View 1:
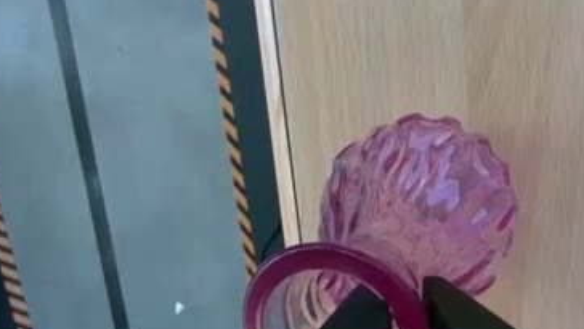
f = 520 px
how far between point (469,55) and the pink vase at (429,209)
0.09 m
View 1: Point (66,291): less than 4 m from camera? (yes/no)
yes
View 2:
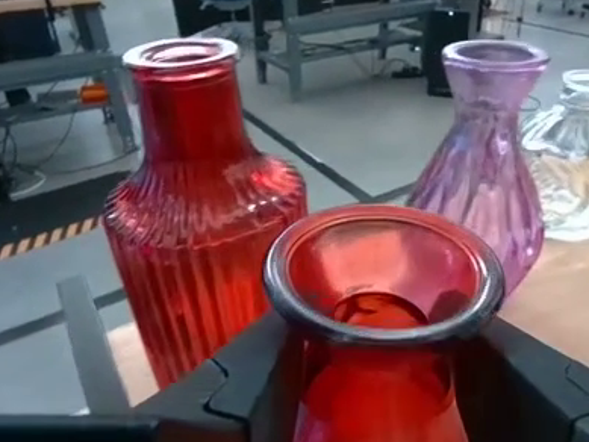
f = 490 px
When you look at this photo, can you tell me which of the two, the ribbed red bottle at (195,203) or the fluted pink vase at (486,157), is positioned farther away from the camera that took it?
the fluted pink vase
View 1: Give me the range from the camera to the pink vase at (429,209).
0.12 m
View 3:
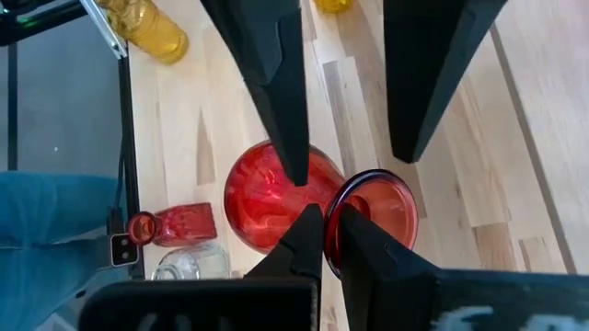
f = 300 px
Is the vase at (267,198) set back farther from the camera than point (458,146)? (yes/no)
no
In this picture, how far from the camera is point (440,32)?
0.09 m
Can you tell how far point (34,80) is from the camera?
1.72 m
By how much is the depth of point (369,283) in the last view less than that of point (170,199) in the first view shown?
1.55 m
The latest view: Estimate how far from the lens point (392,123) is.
0.12 m
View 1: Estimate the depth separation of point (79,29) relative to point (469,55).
1.51 m
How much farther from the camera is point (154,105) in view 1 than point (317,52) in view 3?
1.17 m
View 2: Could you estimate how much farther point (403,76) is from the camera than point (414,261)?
3.62 m
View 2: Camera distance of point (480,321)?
0.08 m
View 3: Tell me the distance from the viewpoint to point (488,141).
0.35 m
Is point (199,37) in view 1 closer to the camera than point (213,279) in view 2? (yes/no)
no
